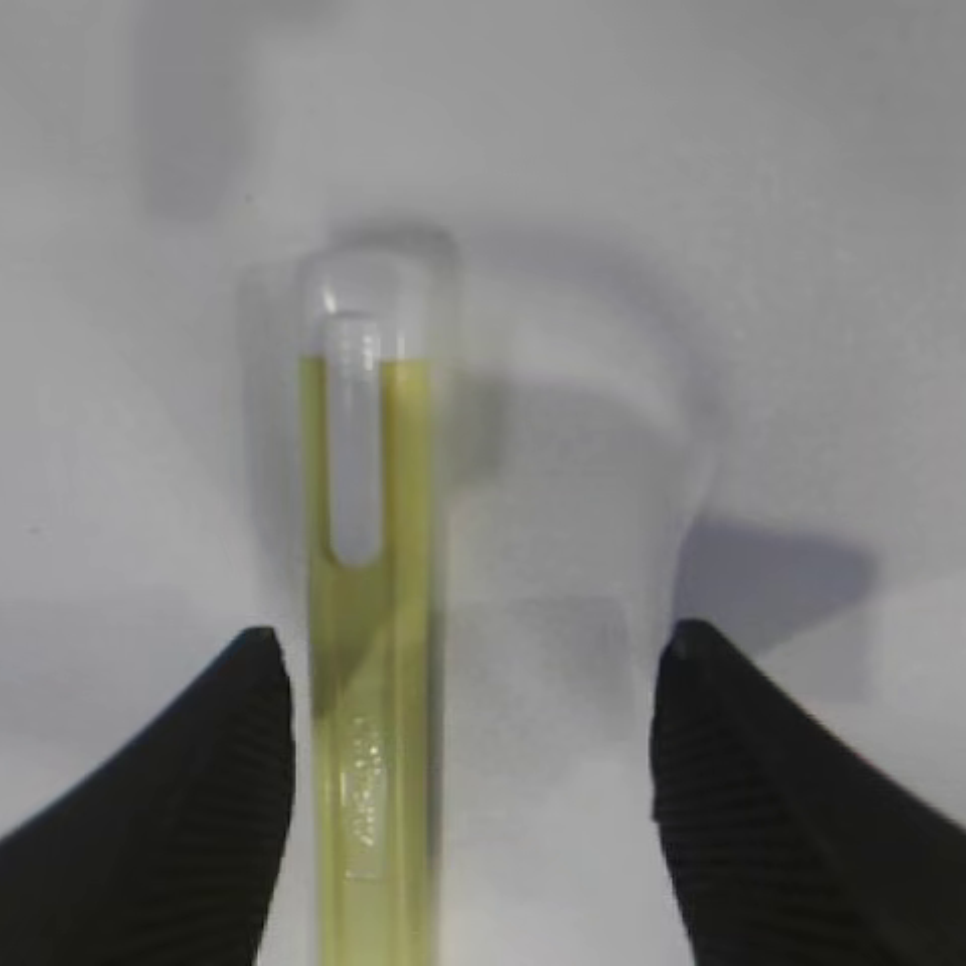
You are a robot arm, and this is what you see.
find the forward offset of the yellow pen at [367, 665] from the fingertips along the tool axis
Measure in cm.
About 0.8 centimetres.
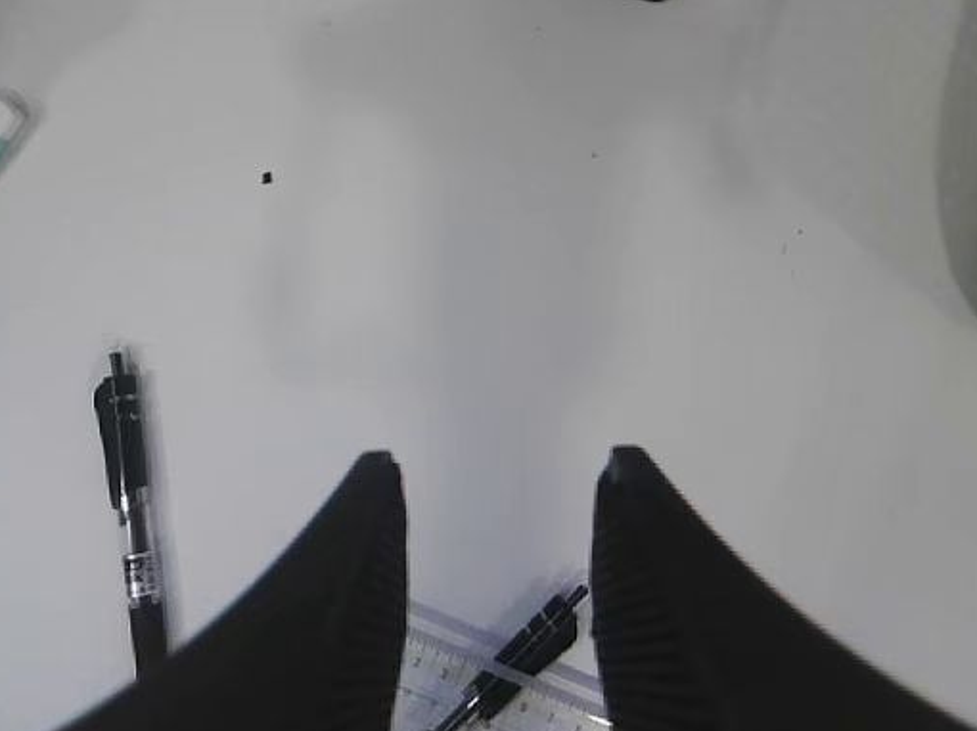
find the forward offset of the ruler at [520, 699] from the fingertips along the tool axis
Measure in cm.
About 14.6 centimetres.
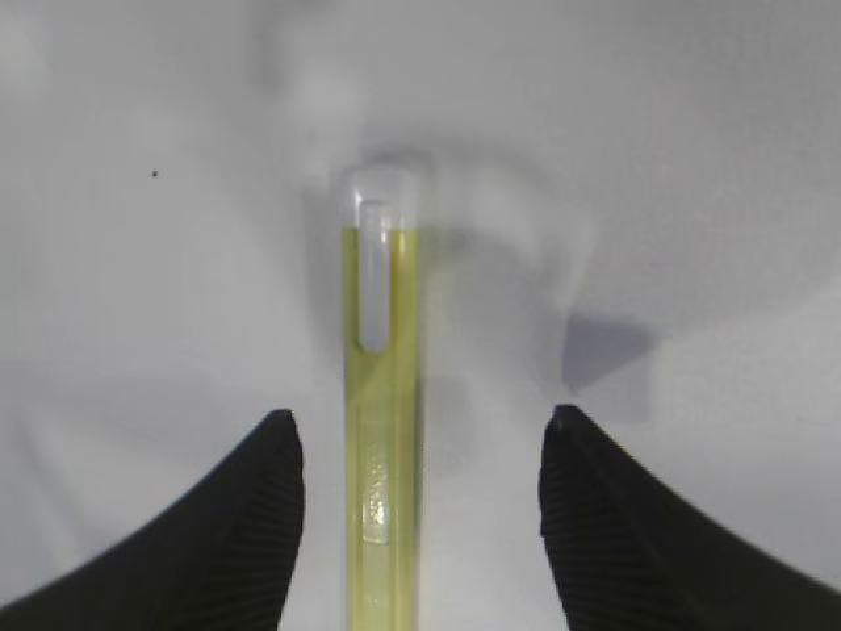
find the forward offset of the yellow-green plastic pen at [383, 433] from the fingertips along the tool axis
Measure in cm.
About 1.9 centimetres.
